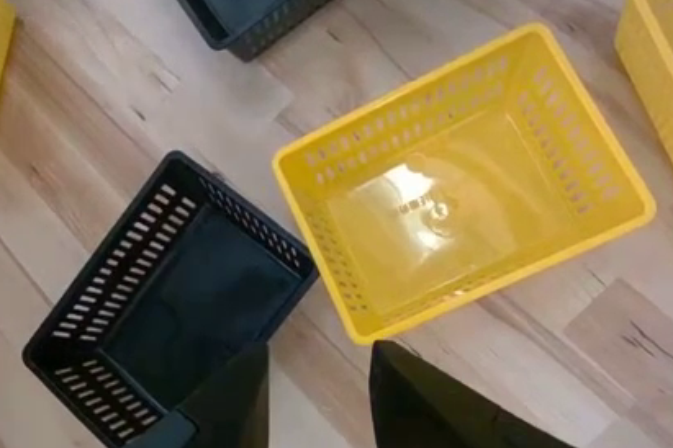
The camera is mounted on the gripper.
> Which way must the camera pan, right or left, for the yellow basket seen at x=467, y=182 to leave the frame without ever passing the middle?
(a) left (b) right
(a) left
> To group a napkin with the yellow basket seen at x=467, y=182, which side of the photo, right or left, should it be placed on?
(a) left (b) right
(b) right
